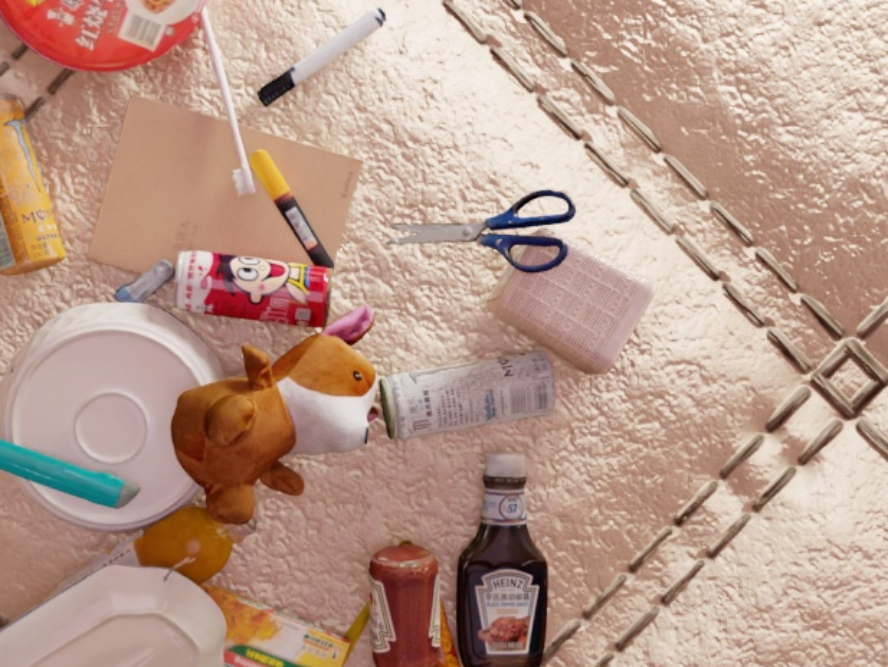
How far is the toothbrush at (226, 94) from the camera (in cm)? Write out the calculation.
Edges: (204, 6), (247, 195)
Actual span parallel to the image plane: about 16.6 cm
Span in pixels = sqrt((247 - 204)^2 + (195 - 6)^2) = 194 px
Focal length: about 1320 px
Distance = focal length * actual span / span in pixels = 1320 * 16.6 / 194 = 112.9 cm
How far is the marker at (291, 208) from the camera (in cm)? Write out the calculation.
Edges: (254, 150), (325, 268)
Actual span parallel to the image plane: about 11.9 cm
Span in pixels = sqrt((325 - 254)^2 + (268 - 150)^2) = 138 px
Distance = focal length * actual span / span in pixels = 1320 * 11.9 / 138 = 113.8 cm
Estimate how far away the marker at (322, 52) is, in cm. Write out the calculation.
Edges: (260, 100), (385, 12)
Actual span parallel to the image plane: about 13.3 cm
Span in pixels = sqrt((385 - 260)^2 + (100 - 12)^2) = 153 px
Distance = focal length * actual span / span in pixels = 1320 * 13.3 / 153 = 114.7 cm
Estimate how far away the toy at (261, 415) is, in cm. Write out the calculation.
Edges: (172, 445), (371, 324)
Actual span parallel to the image plane: about 19.2 cm
Span in pixels = sqrt((371 - 172)^2 + (445 - 324)^2) = 233 px
Distance = focal length * actual span / span in pixels = 1320 * 19.2 / 233 = 108.8 cm
